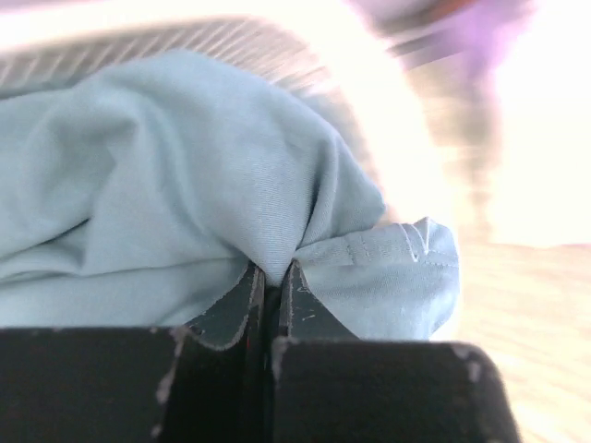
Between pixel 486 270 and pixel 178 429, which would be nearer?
pixel 178 429

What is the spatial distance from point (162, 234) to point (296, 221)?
5.1 centimetres

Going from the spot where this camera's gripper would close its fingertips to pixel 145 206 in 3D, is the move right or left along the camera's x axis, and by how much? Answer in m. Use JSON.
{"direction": "left", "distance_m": 0.050}

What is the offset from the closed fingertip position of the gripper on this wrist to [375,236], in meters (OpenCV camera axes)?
(0.041, -0.012, 0.008)

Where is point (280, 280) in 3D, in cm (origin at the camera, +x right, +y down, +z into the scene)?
(-0.5, 1.8, 11.9)

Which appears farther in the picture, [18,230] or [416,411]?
[18,230]

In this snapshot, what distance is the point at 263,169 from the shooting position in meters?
0.135

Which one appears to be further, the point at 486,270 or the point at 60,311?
the point at 486,270

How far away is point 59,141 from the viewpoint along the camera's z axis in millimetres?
139

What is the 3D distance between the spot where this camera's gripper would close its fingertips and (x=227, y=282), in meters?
0.022

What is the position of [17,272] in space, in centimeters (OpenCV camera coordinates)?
(-11.1, 2.0, 14.3)

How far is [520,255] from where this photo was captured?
35.5 cm

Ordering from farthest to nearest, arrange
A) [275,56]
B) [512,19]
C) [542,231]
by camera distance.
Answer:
[542,231] → [512,19] → [275,56]

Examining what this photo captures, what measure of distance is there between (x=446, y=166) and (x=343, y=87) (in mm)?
158

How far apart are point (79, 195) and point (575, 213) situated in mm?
385

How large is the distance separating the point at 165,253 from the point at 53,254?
4.9 centimetres

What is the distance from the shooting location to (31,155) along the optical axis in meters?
0.138

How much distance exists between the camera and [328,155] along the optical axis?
14.6 cm

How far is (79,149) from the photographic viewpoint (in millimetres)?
141

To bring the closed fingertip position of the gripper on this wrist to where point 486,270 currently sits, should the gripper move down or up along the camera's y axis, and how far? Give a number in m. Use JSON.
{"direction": "down", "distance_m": 0.027}

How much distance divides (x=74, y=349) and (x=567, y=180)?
15.06 inches

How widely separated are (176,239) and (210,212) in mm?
17

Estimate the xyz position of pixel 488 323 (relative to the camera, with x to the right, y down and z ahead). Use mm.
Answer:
(186, 96, 343)

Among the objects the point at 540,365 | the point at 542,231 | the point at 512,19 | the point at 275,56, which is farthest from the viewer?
the point at 540,365

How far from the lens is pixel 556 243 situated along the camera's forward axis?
0.361 m

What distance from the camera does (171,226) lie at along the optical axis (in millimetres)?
137

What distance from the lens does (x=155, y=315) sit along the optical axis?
141mm
